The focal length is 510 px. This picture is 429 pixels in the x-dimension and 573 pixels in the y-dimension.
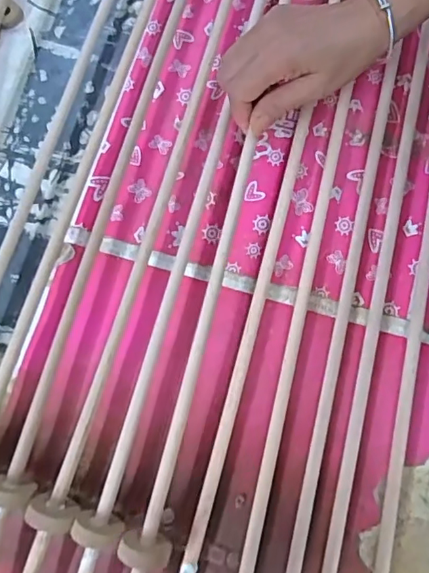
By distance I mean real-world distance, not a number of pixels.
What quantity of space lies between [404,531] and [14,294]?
1.167 ft

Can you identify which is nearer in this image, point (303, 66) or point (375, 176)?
point (303, 66)

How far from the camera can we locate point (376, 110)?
1.354 ft

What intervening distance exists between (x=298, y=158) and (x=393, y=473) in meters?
0.257

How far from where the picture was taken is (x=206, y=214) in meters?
0.437

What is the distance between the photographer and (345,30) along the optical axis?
1.110ft

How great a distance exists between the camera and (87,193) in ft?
1.475

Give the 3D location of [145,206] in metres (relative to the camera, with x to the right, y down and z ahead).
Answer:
(-0.056, -0.074, 0.441)

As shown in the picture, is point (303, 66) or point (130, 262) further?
point (130, 262)

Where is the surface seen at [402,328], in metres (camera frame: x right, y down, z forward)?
(0.152, 0.029, 0.406)

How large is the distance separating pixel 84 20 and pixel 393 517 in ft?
1.616

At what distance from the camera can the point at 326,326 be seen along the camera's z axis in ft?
1.363

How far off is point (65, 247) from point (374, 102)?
0.294 m

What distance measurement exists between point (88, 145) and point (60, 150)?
0.029 meters

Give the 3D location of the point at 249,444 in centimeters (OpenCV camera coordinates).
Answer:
(3.1, 11.3, 42.5)

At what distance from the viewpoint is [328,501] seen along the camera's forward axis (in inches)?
16.37

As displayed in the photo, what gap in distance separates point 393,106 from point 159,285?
0.254 metres

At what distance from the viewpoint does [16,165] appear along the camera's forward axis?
463mm

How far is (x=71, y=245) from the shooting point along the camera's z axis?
1.474 feet

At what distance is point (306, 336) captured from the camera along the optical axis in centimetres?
41.8
